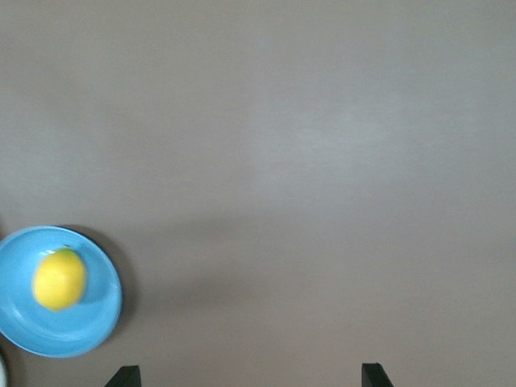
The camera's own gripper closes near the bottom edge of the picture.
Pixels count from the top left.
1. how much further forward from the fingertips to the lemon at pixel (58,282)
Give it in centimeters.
approximately 34.1 centimeters
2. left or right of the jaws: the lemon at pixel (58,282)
left
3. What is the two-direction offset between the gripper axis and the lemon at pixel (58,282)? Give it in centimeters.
left: 28.3 centimeters, down: 4.7 centimeters
